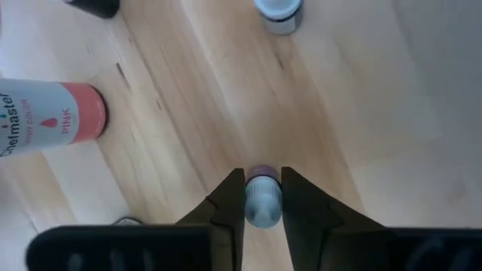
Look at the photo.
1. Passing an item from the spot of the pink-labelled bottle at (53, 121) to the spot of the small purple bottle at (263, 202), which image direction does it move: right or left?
right
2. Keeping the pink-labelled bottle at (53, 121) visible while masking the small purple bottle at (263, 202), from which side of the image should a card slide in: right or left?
right
